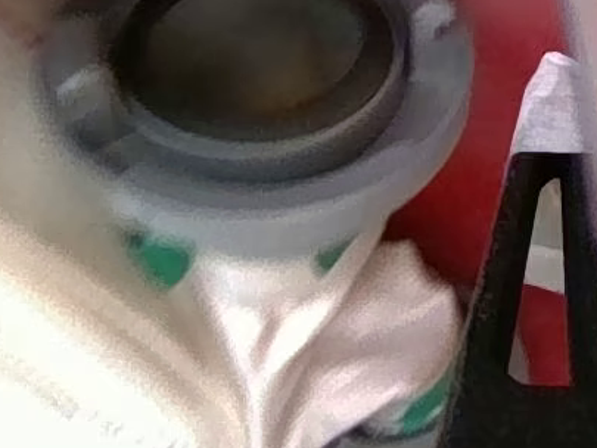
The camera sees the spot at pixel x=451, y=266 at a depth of 411 millimetres.
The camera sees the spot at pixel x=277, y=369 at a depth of 316 millimetres.
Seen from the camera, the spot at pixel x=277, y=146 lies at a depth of 235 millimetres.
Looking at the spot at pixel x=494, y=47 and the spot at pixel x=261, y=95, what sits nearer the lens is the spot at pixel x=261, y=95.
